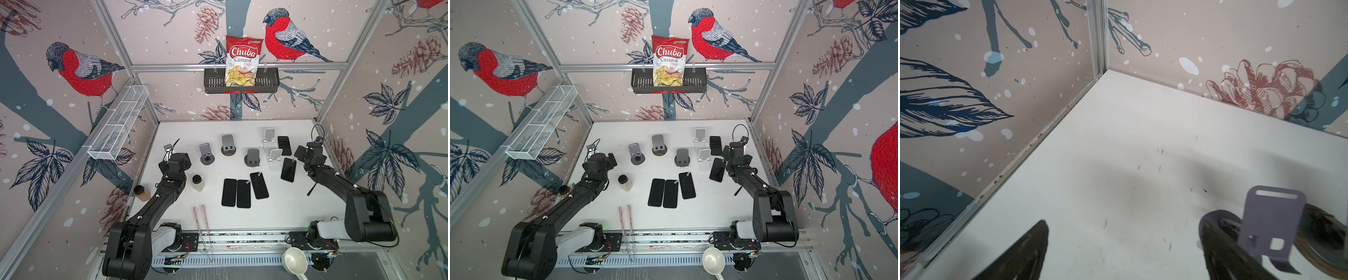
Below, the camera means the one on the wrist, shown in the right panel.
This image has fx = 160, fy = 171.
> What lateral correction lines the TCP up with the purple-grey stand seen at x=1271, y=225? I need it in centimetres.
right by 16.4 centimetres
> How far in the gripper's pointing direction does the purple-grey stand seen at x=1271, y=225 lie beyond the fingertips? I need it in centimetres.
5.0 centimetres
